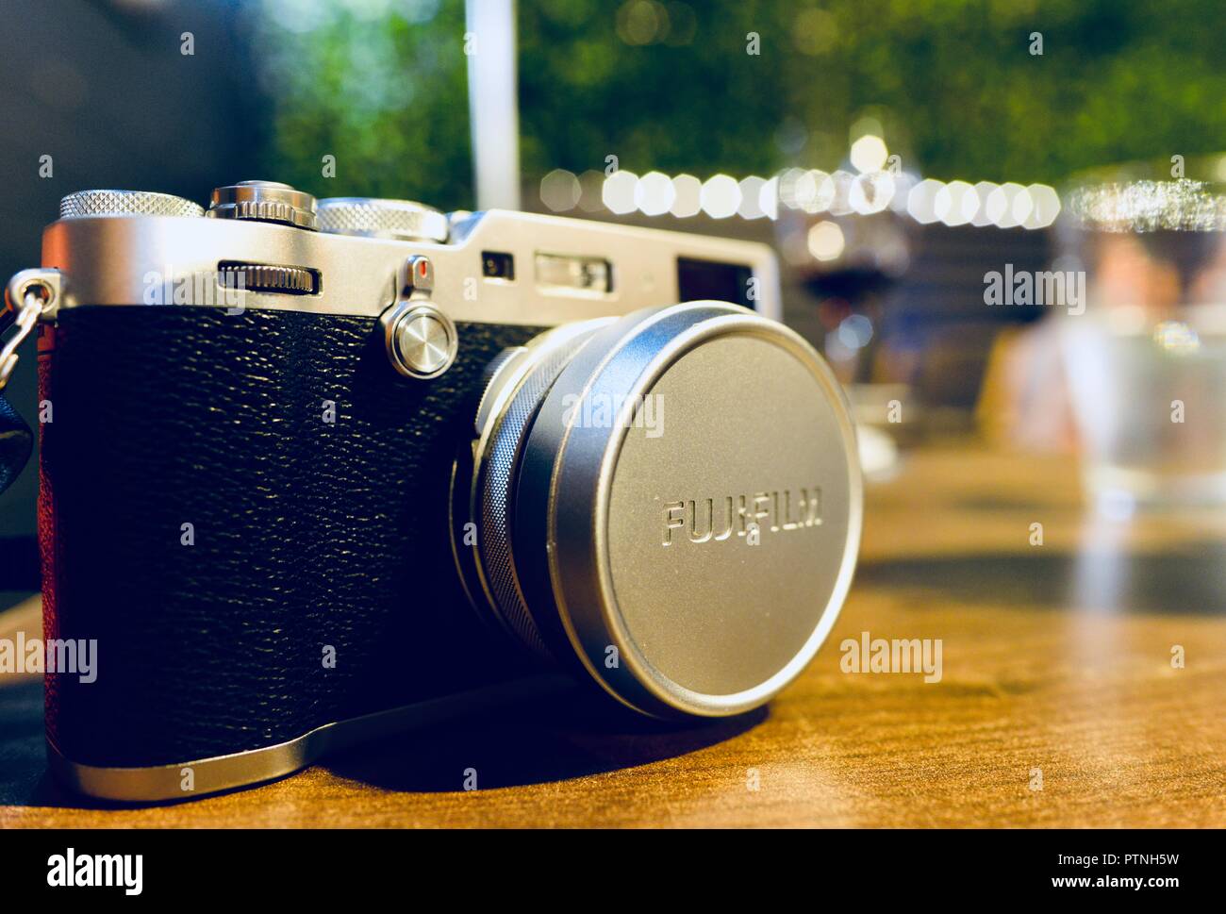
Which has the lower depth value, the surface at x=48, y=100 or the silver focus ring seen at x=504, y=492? The closer one is the silver focus ring seen at x=504, y=492.
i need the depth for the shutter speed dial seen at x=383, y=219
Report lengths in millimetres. Looks like 183 millimetres.
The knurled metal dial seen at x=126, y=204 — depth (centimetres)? The knurled metal dial seen at x=126, y=204 sits about 16.4 centimetres away.
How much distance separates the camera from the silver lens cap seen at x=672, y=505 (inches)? 6.8 inches from the camera.
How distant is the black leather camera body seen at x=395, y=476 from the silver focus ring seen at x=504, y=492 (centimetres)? 1.6 centimetres
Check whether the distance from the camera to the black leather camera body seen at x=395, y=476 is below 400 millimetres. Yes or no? yes
